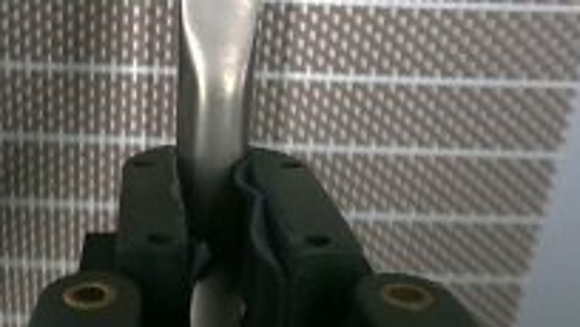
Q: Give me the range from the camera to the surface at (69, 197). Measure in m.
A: 0.115 metres
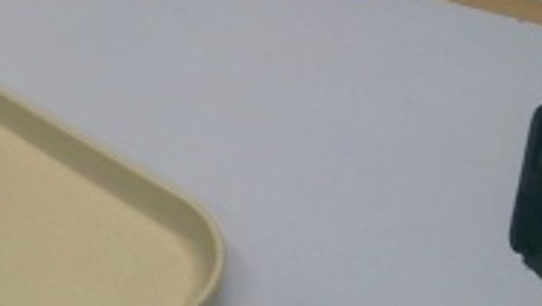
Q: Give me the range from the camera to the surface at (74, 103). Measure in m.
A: 0.293 metres
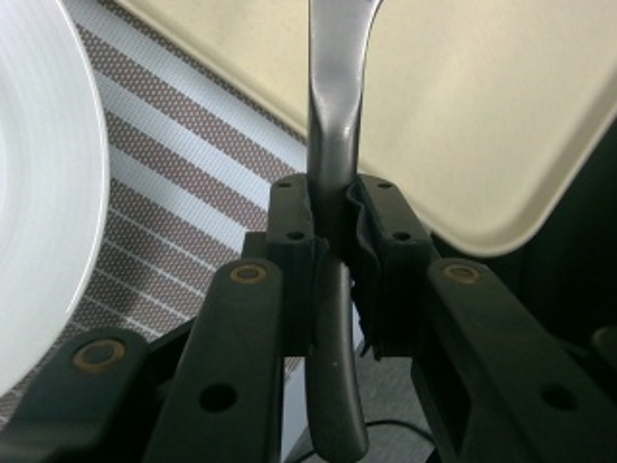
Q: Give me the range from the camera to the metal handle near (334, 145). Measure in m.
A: 0.098 metres
